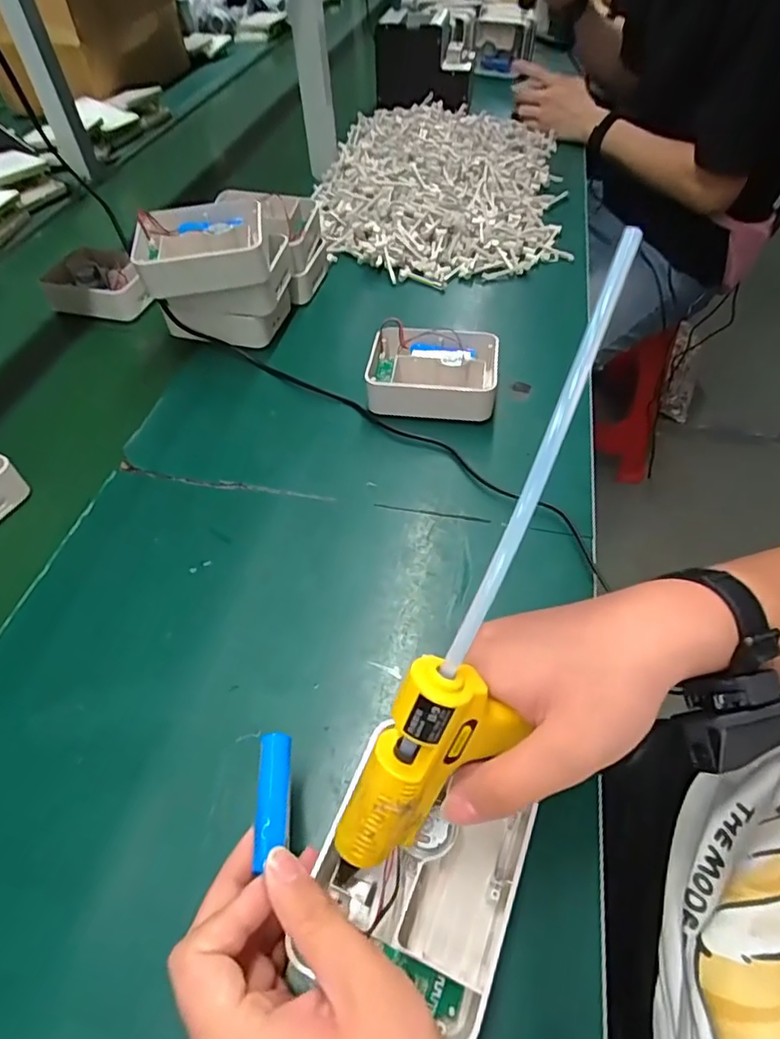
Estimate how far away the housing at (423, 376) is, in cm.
57.3
